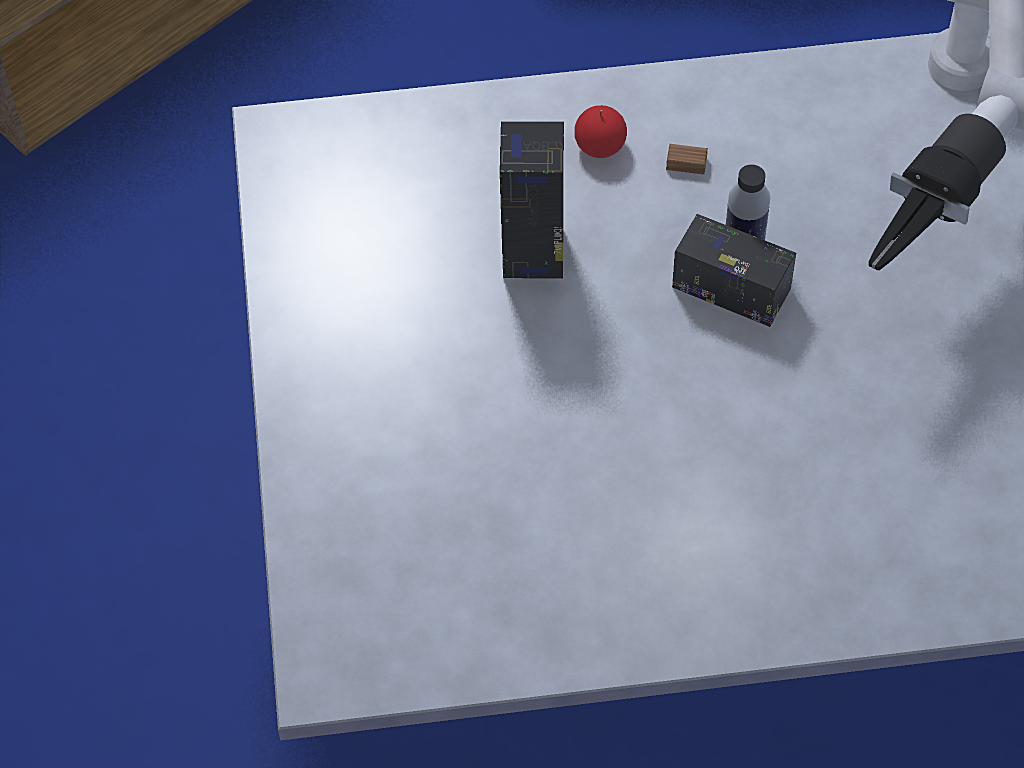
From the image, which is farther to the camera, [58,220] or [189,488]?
[58,220]

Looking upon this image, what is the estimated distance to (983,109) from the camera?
253.9cm

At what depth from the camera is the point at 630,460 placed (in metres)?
2.50

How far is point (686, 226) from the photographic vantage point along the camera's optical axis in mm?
2674

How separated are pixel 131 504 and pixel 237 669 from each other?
311 mm

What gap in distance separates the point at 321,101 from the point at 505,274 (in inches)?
13.71

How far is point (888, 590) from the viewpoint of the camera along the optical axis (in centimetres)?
241.3

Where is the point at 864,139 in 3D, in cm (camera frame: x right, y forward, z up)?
(42.2, 273.9, 29.3)

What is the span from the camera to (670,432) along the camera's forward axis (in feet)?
8.28

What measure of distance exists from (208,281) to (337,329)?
3.052ft

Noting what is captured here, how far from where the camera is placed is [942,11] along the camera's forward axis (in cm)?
375.9

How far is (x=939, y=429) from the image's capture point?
251.9cm

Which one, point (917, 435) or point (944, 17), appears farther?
point (944, 17)

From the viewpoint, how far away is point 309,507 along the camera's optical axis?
247.8 cm

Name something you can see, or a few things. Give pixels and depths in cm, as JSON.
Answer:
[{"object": "box", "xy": [532, 199], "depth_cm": 251.0}]

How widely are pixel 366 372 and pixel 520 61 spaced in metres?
1.27

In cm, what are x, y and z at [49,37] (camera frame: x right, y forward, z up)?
(-75.8, 374.6, 56.8)
